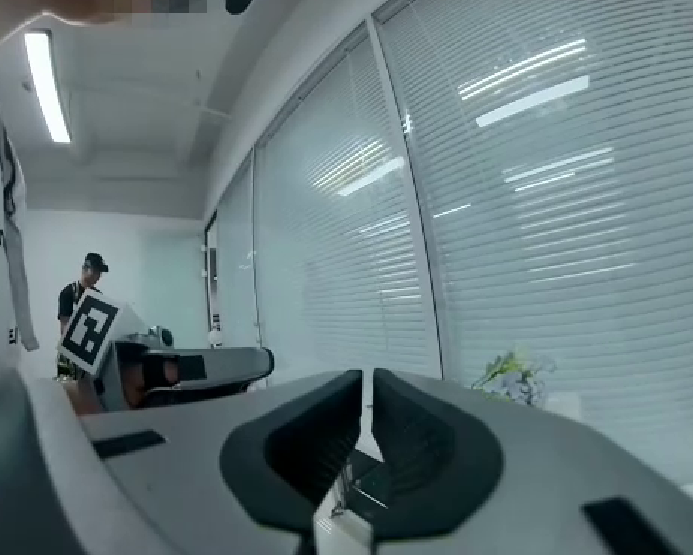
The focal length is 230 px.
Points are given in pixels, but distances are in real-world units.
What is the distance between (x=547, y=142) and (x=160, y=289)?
369.7cm

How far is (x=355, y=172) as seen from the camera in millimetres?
700

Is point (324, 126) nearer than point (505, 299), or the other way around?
point (505, 299)

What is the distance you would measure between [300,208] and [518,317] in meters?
0.886

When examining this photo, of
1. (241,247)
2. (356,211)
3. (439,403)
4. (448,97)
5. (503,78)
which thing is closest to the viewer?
(439,403)

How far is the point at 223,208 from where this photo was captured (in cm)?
205.3

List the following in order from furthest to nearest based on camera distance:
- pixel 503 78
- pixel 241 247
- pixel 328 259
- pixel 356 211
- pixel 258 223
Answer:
pixel 241 247 → pixel 258 223 → pixel 328 259 → pixel 356 211 → pixel 503 78

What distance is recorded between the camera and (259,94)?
1.397 metres

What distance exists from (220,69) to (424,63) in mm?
2202

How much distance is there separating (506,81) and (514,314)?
532 millimetres

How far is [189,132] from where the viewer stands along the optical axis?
2228 millimetres

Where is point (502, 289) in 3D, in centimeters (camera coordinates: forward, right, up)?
(40.4, 31.9, -3.0)

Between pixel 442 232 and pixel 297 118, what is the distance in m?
1.007

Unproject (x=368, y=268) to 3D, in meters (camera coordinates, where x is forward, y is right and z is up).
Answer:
(0.674, 0.067, 0.027)

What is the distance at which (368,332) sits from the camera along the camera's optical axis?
68.4 centimetres

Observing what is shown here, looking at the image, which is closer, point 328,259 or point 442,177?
point 442,177

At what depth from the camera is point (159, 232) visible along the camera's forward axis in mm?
2632

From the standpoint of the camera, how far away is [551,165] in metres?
0.305

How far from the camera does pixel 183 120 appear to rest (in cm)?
200.7

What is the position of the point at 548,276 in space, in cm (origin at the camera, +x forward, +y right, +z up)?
(33.5, 38.2, -0.4)

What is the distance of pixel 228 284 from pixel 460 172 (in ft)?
6.336

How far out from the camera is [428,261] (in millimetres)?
524

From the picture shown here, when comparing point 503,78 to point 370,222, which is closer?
point 503,78
